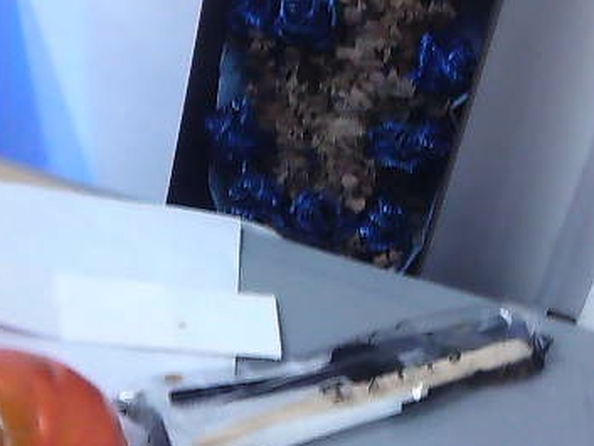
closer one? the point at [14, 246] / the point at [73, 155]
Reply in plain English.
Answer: That would be the point at [14, 246].
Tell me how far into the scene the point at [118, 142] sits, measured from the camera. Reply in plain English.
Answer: That's 80.1 cm.
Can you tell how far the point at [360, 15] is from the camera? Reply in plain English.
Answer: It's 58.6 cm away.
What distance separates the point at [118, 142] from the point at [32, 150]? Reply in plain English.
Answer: My estimate is 10.6 cm.
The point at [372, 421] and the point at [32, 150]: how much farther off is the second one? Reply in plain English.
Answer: 49.9 cm, approximately.
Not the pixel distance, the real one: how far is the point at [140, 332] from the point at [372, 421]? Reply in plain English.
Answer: ~11.4 cm
